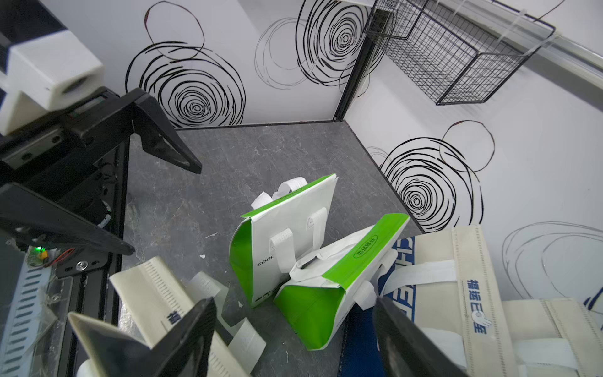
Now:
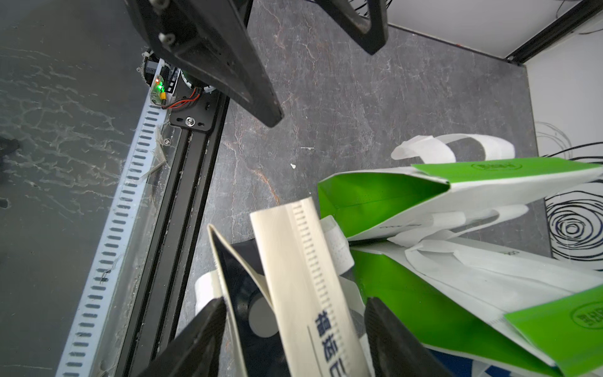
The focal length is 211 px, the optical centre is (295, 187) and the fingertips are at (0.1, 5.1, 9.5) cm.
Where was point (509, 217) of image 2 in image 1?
[319, 218]
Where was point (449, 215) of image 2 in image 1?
[281, 234]
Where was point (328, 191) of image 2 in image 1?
[237, 262]
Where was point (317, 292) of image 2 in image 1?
[168, 303]
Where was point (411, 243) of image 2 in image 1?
[291, 266]
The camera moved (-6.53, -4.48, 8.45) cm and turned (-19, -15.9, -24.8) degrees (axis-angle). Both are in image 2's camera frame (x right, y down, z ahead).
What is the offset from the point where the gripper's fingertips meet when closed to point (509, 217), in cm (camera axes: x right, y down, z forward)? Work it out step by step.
Match in image 1: (319, 218)
Lens distortion: small
Without the rotation = (319, 218) rotated by (19, 15.9, 24.8) degrees = (379, 170)
Parallax in x = 379 − 509 = -130 px
Pixels from centre = 379 − 295 = 84 px
Depth = (focal length × move right − pixels from centre × move ahead) ÷ parallax = (211 × (-6.53) − 84 × 8.45) ÷ (-130) = (-1377.83 − 709.8) ÷ (-130) = -2087.63 ÷ (-130) = 16.1 cm
Right of the camera ≈ 16.4 cm
Down from the camera ≈ 2.1 cm
From the fingertips = (right, down, depth) − fingertips = (16.4, 2.1, 16.1) − (0.1, 5.1, 9.5) = (16.3, -3.0, 6.6) cm
Is that point where the fingertips would close? no
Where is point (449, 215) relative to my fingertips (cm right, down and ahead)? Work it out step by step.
Match in image 1: (281, 234)
Lens distortion: small
Without the rotation = (281, 234) rotated by (19, 15.9, 24.8) degrees = (335, 168)
Parallax in x = 335 − 449 = -114 px
Pixels from centre = 335 − 295 = 40 px
Depth = (focal length × move right − pixels from centre × move ahead) ÷ parallax = (211 × (-6.53) − 40 × 8.45) ÷ (-114) = (-1377.83 − 338) ÷ (-114) = -1715.83 ÷ (-114) = 15.1 cm
Right of the camera ≈ 11.0 cm
Down from the camera ≈ 1.8 cm
From the fingertips = (right, down, depth) − fingertips = (11.0, 1.8, 15.1) − (0.1, 5.1, 9.5) = (10.9, -3.3, 5.6) cm
Is that point where the fingertips would close? no
